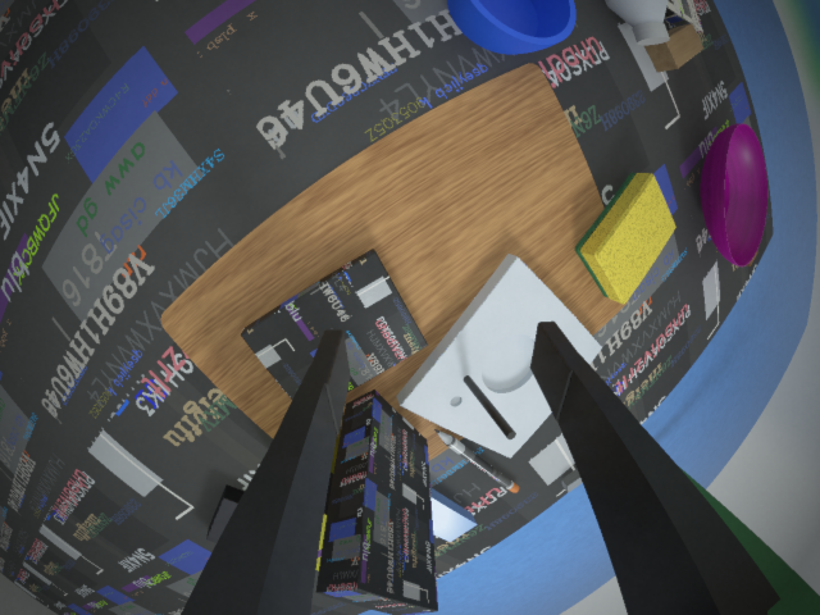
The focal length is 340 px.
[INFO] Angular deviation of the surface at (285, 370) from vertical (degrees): 90
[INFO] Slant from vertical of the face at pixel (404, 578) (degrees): 16
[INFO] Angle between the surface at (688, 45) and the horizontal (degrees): 0
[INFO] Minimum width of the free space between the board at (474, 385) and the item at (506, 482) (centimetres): 0.7
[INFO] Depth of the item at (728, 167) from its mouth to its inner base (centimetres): 4.5
